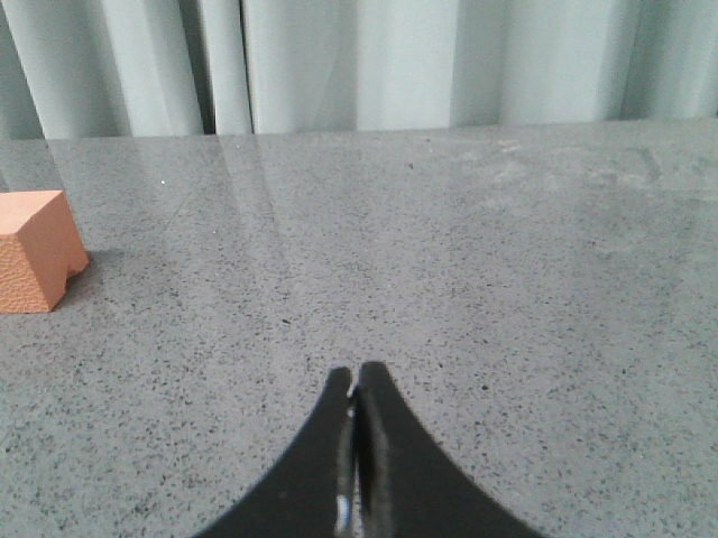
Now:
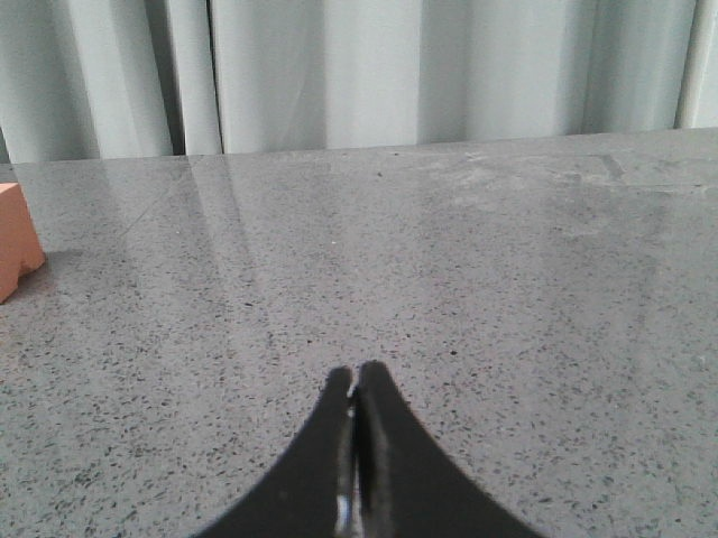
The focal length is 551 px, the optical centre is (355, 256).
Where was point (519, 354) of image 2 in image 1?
[549, 393]
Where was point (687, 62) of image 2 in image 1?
out of view
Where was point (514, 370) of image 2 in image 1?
[543, 411]
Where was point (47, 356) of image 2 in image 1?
[100, 373]
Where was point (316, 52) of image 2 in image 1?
[350, 31]
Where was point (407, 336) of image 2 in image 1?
[440, 366]
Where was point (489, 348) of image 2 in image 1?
[519, 383]
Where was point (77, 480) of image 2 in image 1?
[137, 509]
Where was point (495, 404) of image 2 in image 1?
[524, 448]
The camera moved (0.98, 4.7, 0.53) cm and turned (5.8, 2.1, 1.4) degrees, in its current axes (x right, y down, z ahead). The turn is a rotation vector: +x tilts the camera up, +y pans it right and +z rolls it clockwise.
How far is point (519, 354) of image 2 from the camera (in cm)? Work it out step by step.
Match in image 1: (549, 393)
Lens distortion: small
Without the rotation = (549, 393) rotated by (-5.8, -2.1, -1.4) degrees = (536, 447)
Parallax in y = 447 - 354 = 93 px
Pixels from centre = 447 - 256 = 191 px
Depth = (focal length * move down - pixels from centre * move ahead) / parallax = (551 * 4.7 - 191 * 0.53) / 93 = (2589.7 - 101.23) / 93 = 2488.47 / 93 = 26.8 cm
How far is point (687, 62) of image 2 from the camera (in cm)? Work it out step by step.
Match in image 1: out of view, so can't triangulate
Estimated depth ≈ 61.3 cm
